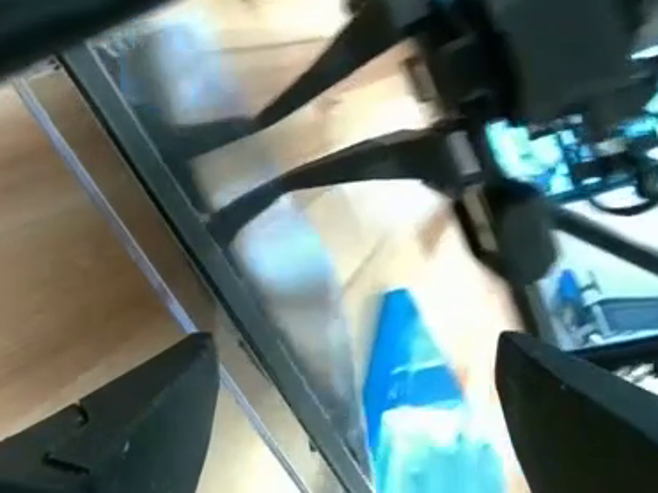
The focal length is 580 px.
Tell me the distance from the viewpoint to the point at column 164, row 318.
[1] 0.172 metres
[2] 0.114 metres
[1]
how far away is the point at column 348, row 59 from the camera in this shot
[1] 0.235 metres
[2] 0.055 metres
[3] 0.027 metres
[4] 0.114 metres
[1]
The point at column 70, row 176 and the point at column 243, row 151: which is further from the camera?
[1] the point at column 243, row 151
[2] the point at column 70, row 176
[1]
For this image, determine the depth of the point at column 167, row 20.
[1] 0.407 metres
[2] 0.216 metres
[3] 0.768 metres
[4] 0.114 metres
[2]
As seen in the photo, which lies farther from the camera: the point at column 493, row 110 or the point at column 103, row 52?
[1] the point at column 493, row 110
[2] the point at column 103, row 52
[1]
